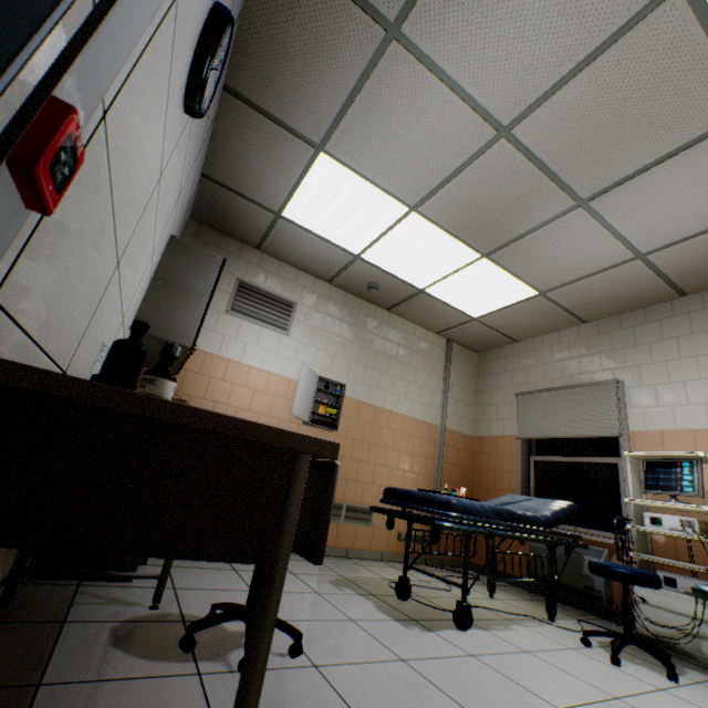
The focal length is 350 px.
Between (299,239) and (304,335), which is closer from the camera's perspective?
(299,239)

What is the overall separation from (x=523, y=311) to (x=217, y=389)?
392 cm

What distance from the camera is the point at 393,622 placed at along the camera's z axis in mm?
2305

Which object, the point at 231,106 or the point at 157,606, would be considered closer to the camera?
the point at 157,606

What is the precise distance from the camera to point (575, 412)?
435cm

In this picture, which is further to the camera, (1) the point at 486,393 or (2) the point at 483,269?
(1) the point at 486,393

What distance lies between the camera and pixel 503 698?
1598 mm

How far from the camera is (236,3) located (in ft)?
6.16

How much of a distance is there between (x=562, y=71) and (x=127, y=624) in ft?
12.4

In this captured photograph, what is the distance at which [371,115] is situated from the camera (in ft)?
8.50

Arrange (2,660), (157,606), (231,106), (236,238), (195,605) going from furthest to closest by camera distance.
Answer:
1. (236,238)
2. (231,106)
3. (195,605)
4. (157,606)
5. (2,660)

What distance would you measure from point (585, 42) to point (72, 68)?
8.53 ft

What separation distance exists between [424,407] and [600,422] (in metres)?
2.15

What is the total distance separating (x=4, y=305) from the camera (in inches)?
27.6

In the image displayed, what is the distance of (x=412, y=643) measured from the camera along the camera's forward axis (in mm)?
2021

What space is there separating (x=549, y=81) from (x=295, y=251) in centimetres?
289

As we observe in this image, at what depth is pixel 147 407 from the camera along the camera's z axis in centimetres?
70

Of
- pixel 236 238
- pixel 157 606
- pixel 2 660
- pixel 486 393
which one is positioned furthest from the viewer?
pixel 486 393

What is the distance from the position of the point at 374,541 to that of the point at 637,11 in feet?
16.3

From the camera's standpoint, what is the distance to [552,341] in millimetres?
5020

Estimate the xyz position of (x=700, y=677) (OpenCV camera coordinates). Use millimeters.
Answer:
(2298, 2144, 2346)

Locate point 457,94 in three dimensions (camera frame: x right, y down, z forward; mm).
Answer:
(692, -1736, 2369)

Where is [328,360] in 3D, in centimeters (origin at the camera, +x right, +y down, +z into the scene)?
(-34, 8, 460)
